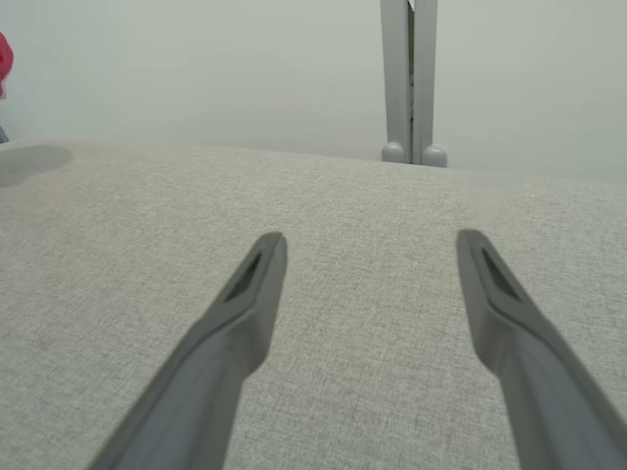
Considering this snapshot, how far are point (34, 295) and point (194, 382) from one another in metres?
0.270

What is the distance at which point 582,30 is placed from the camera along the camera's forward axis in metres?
0.490

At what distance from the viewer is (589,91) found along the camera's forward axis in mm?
528

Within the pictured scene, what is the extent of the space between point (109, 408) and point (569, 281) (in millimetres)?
249

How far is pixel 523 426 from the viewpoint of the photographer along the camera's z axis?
6.7cm

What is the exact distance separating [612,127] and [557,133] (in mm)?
69

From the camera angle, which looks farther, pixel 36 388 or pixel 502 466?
pixel 36 388

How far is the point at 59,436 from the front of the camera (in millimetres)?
210

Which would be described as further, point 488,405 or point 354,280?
point 354,280

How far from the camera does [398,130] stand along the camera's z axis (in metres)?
0.682

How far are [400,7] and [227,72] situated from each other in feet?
1.040

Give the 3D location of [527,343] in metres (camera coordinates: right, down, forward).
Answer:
(0.037, 0.019, 0.072)

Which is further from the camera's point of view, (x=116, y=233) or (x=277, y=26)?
(x=277, y=26)

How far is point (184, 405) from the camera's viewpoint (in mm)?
69

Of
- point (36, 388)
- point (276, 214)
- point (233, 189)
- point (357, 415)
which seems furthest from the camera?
point (233, 189)

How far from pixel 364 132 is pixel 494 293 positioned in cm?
64.6

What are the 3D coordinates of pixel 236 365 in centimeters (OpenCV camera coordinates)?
(-1.4, 2.4, 8.1)

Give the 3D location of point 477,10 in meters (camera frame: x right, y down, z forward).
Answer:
(0.214, -0.294, 0.530)

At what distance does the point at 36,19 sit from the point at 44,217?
2.236ft

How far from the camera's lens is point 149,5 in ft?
2.359

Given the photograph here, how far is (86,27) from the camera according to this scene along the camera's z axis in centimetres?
79.6

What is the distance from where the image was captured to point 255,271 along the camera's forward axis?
0.098 m

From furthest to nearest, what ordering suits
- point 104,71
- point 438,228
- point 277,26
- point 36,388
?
point 104,71 → point 277,26 → point 438,228 → point 36,388
